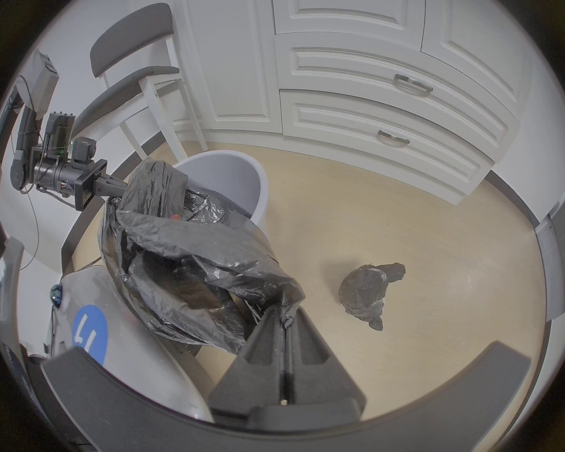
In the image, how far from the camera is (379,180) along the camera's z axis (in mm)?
506

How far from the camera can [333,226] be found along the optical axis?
0.42 meters

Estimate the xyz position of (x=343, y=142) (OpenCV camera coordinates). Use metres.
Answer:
(0.218, -0.299, 0.483)

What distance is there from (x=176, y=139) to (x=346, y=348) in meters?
0.66

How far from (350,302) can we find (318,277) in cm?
16.1

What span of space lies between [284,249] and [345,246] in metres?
0.16

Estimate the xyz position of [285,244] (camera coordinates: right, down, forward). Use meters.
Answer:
(0.007, 0.048, 0.404)

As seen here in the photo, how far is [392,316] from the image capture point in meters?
0.28

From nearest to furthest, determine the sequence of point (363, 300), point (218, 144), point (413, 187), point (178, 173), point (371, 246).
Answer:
point (363, 300)
point (178, 173)
point (371, 246)
point (413, 187)
point (218, 144)

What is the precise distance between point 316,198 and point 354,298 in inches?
13.94

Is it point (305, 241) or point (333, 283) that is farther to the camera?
point (305, 241)

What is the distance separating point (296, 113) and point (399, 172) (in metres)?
0.44

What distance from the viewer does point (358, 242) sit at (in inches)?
15.22

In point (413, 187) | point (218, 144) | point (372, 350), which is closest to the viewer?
point (372, 350)

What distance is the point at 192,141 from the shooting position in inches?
31.51

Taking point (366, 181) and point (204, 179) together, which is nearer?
point (204, 179)

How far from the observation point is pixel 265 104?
0.47m

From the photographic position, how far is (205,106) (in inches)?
21.64

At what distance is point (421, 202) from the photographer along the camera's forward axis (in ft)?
1.45

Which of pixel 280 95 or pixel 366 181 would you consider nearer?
pixel 280 95

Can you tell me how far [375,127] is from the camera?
38.5 centimetres

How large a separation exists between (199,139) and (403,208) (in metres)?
0.94

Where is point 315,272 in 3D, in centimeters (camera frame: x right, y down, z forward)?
(8.1, 11.3, 35.6)
